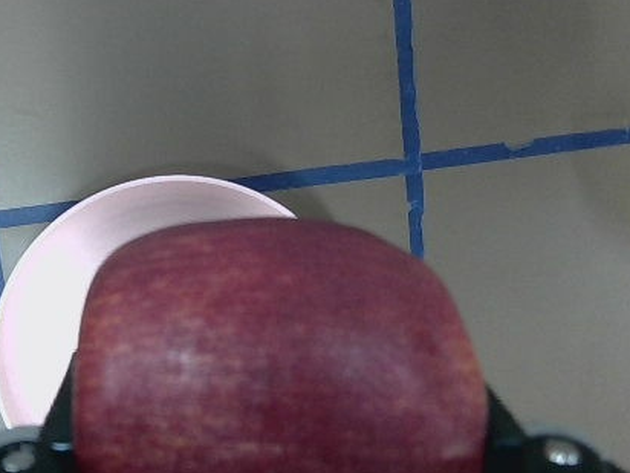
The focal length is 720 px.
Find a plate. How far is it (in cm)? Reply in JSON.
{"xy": [42, 303], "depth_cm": 39.0}
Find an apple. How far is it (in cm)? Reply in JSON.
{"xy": [280, 388], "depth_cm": 10.7}
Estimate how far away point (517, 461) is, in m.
0.111
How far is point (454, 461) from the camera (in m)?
0.110
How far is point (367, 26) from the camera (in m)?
0.393
